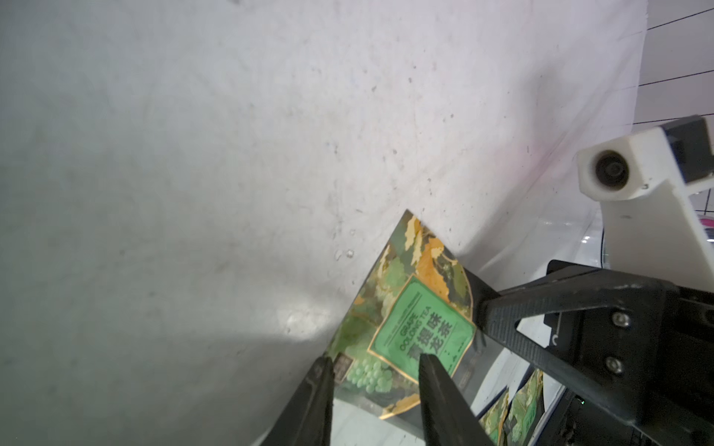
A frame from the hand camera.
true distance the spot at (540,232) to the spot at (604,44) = 20.2 centimetres
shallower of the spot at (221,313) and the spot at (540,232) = the spot at (221,313)
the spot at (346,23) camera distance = 7.9 centimetres
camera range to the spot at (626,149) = 11.9 centimetres
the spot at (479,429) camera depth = 6.1 centimetres
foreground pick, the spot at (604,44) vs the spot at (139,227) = the spot at (139,227)
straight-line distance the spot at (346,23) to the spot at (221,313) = 9.1 centimetres
